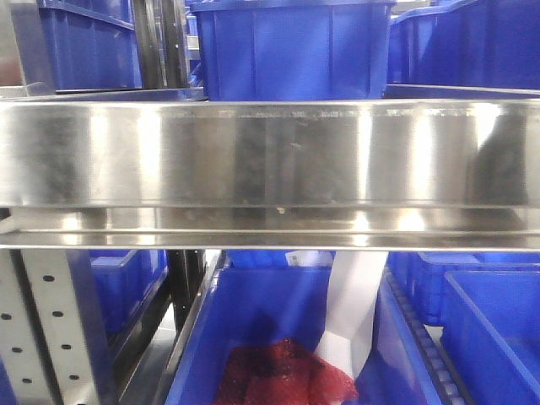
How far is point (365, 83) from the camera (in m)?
0.74
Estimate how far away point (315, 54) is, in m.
0.74
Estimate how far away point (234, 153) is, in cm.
27.3
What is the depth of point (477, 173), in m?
0.27
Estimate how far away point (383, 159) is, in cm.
26.8
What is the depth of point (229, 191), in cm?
27.9
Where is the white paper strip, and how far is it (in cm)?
(358, 274), 84.7 cm
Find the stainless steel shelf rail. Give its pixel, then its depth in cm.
(344, 174), 27.2 cm
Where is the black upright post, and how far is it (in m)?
(160, 29), 0.989 m
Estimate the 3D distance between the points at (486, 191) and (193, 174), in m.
0.19
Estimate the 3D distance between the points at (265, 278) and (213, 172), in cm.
64.5
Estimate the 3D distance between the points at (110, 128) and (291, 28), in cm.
54.3
